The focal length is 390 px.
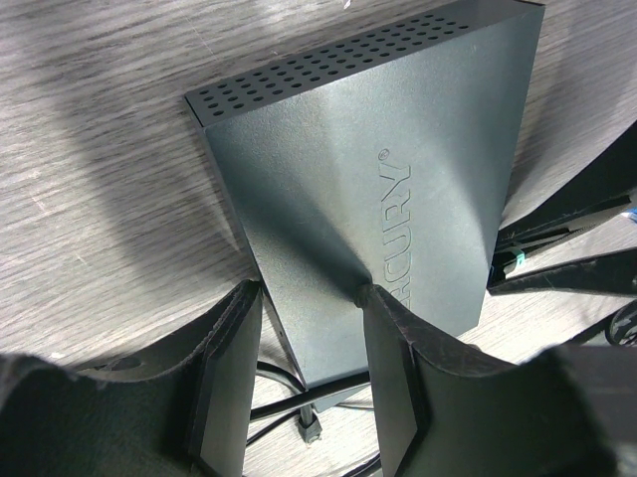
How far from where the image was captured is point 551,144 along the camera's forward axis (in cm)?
18.8

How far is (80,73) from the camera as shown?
9.0 cm

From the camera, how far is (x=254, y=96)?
9.5 cm

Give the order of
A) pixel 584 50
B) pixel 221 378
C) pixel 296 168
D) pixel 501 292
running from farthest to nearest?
pixel 501 292
pixel 584 50
pixel 296 168
pixel 221 378

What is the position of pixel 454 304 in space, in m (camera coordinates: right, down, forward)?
(0.064, 0.031, 0.186)

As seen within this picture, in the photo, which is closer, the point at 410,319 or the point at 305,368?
the point at 410,319

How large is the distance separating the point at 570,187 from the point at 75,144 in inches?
6.75

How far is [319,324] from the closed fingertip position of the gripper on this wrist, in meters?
0.01

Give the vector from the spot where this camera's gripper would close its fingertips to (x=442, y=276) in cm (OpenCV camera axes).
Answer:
(5.6, -0.3, 1.8)

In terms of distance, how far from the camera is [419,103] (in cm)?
10.9

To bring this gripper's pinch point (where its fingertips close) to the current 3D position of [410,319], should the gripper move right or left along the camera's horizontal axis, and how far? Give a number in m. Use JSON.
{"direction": "right", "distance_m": 0.027}

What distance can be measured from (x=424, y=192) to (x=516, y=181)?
0.09m

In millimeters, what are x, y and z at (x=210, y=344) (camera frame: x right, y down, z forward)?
(-24, 23, 85)

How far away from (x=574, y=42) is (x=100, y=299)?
0.664ft

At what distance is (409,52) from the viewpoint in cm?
10.0

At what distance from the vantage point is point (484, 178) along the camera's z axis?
140 mm

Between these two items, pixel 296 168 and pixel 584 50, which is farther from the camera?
pixel 584 50

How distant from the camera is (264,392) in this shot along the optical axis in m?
0.21

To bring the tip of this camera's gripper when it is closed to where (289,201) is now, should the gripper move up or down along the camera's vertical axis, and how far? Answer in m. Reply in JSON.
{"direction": "up", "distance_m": 0.029}

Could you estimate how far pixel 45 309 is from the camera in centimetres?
12.2

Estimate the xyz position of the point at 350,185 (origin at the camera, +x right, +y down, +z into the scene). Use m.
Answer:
(0.009, -0.017, 0.117)

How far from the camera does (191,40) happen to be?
96 mm

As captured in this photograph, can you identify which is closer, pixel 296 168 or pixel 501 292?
pixel 296 168

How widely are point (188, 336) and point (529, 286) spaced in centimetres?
15.5

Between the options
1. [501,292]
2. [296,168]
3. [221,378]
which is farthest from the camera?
[501,292]

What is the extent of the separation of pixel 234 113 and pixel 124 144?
0.04 m

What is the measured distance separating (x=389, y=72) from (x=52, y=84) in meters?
0.08
